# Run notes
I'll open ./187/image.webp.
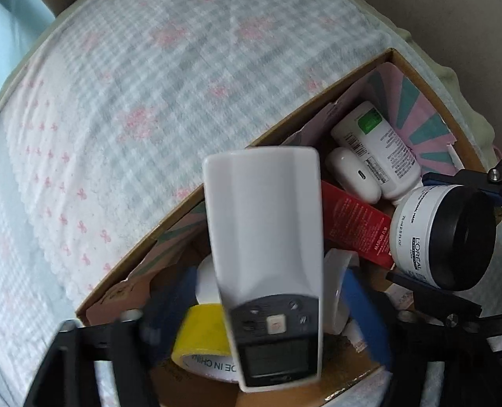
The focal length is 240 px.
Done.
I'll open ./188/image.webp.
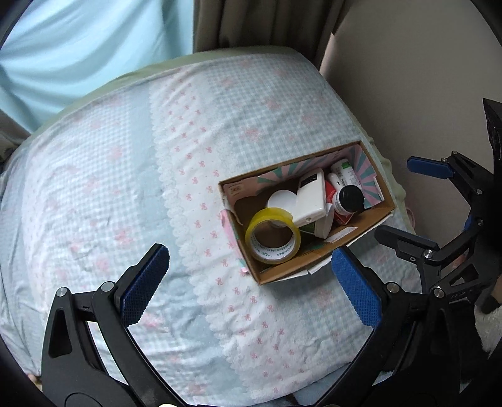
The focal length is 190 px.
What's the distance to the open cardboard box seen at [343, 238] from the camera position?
30.0 centimetres.
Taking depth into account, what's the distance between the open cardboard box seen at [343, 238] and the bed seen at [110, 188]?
51.1 centimetres.
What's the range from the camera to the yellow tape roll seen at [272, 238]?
37.8 centimetres.
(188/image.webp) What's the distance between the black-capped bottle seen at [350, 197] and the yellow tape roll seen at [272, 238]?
17.6 centimetres.
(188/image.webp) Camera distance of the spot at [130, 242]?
34.5 centimetres.
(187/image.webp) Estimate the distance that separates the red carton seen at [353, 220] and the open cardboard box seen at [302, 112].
10.0 centimetres.
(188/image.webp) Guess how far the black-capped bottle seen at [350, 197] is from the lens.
33.8 centimetres.
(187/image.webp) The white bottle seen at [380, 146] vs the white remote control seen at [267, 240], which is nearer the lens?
The white remote control.
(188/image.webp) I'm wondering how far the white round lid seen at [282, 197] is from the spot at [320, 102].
36.2 centimetres.
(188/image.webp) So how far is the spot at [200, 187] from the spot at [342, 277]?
35.0 centimetres.
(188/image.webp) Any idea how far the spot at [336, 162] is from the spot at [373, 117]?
42.5 centimetres.
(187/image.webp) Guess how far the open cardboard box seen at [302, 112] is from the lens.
13.0 centimetres.
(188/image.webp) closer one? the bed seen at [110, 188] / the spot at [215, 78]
The bed seen at [110, 188].
